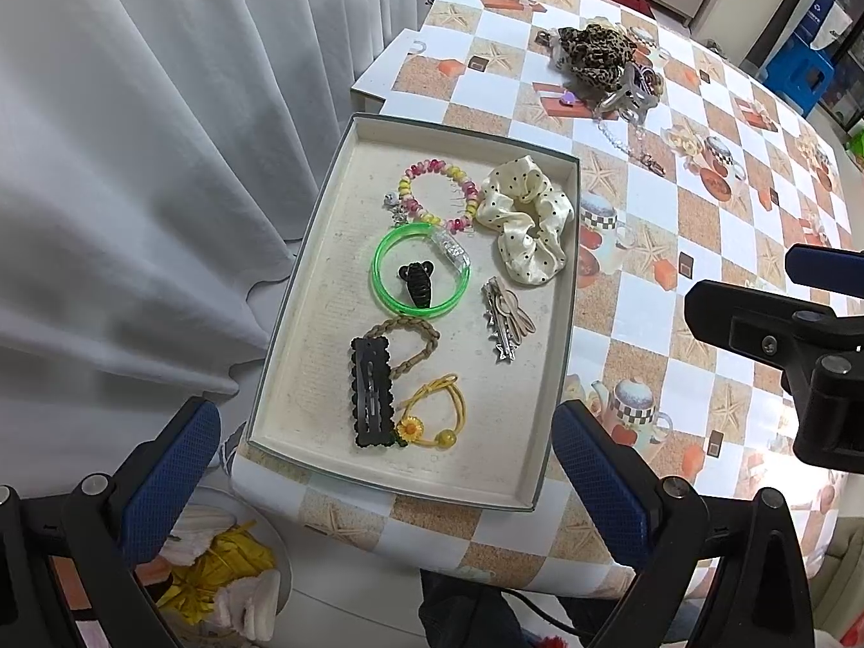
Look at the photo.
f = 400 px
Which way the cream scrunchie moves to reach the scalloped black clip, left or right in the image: left.
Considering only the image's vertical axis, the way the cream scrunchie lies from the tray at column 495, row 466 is up.
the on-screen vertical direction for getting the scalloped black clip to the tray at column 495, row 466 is down
